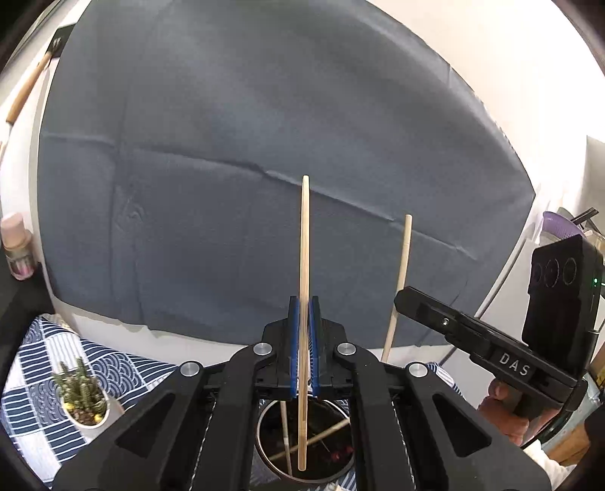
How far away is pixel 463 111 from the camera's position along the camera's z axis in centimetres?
27.7

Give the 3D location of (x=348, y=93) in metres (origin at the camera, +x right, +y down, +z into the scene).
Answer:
(0.059, -0.190, 0.241)

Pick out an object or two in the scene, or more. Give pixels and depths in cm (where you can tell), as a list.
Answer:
- dark blue-grey cloth (245, 150): 24.8 cm
- small potted succulent (81, 397)
- blue patterned tablecloth (42, 351)
- pale wooden chopstick (304, 234)

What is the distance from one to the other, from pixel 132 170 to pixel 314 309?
0.271 meters

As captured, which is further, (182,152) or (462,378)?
(462,378)

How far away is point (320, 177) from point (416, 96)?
19.5cm

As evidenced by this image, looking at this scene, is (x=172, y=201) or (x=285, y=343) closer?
(x=285, y=343)

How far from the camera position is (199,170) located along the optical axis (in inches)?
9.63

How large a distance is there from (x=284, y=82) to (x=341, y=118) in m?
0.082

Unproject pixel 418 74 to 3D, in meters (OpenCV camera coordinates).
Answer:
(0.170, -0.251, 0.238)

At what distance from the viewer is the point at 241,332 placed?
38.0 cm

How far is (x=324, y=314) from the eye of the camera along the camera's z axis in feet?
1.320

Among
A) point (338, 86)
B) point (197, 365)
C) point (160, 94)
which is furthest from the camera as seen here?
point (338, 86)

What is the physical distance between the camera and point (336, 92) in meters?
0.238

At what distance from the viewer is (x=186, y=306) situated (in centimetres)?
32.7

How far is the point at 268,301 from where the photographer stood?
0.358 meters

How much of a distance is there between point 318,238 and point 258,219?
0.292 feet

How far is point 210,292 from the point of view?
325mm
